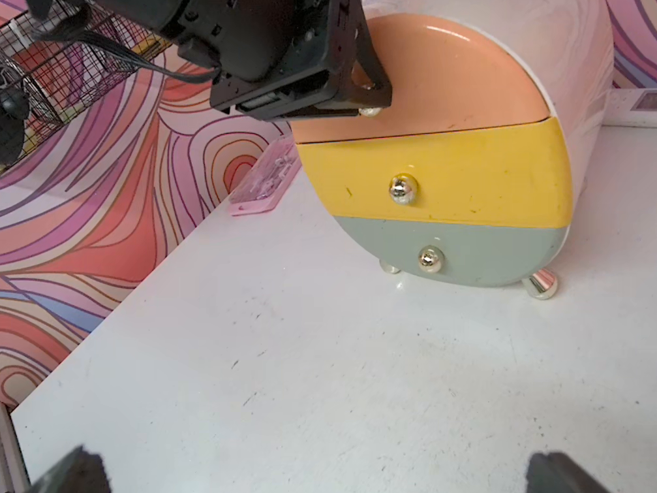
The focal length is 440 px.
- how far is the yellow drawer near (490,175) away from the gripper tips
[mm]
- 258 mm.
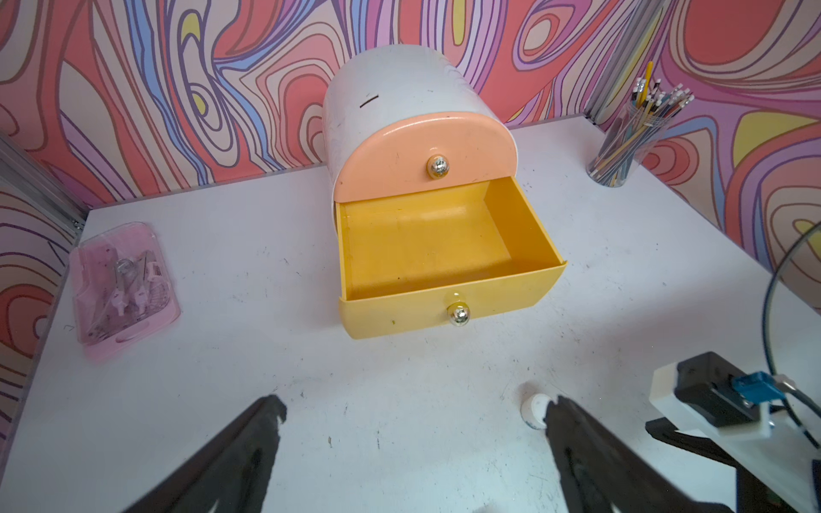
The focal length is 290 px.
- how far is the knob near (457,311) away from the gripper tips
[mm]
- 192 mm.
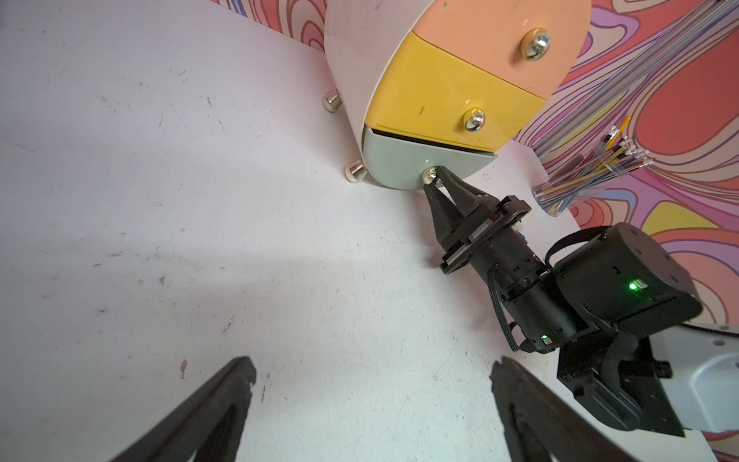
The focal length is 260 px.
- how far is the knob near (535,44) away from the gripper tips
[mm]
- 260 mm.
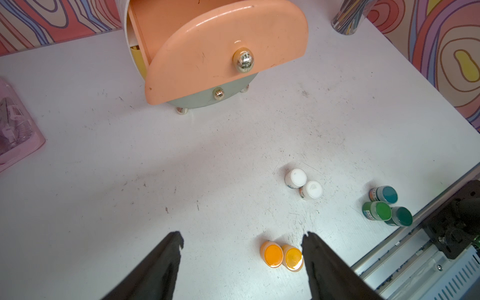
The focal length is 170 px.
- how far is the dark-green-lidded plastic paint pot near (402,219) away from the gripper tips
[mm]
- 378 mm.
